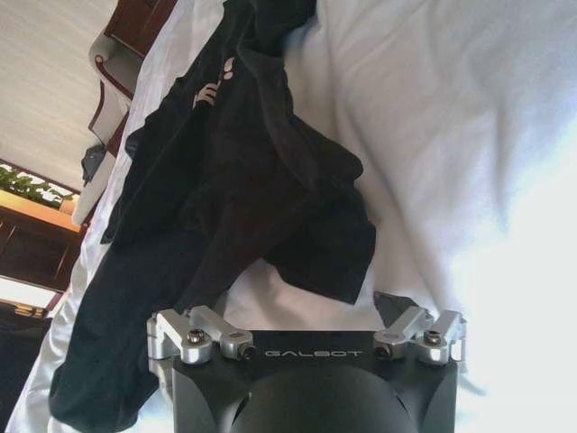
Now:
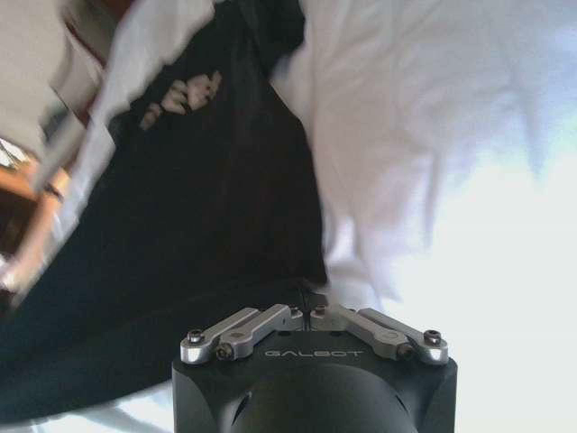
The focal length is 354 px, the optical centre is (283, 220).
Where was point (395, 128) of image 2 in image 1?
[438, 88]
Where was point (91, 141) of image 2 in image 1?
[114, 166]
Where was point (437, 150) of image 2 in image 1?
[501, 104]
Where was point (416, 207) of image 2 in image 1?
[481, 183]
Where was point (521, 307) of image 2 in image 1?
out of view
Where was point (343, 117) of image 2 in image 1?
[370, 89]
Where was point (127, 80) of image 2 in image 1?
[147, 103]
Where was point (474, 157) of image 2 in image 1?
[561, 103]
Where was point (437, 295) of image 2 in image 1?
[527, 302]
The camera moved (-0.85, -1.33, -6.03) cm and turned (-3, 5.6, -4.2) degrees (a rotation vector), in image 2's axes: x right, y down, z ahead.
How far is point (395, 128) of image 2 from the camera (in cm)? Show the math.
Match in image 1: (438, 88)
Lens distortion: small
Corrected for the turn = (438, 88) rotated by (3, -5.6, 4.2) degrees = (411, 82)
Shift in y = 82 - 128 = -46 px
Pixels from centre = 82 - 220 = -138 px
Depth = (focal length × move down - pixels from centre × move ahead) / shift = (354 × (-1.33) - (-138) × (-6.03)) / (-46) = (-470.82 - 832.14) / (-46) = -1302.96 / (-46) = 28.3 cm
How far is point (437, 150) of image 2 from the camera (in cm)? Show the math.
Match in image 1: (501, 104)
Lens distortion: small
Corrected for the turn = (501, 104) rotated by (3, -5.6, 4.2) degrees = (467, 105)
Shift in y = 105 - 150 = -45 px
Pixels from centre = 105 - 220 = -115 px
Depth = (focal length × move down - pixels from centre × move ahead) / shift = (354 × (-1.33) - (-115) × (-6.03)) / (-45) = (-470.82 - 693.45) / (-45) = -1164.27 / (-45) = 25.9 cm
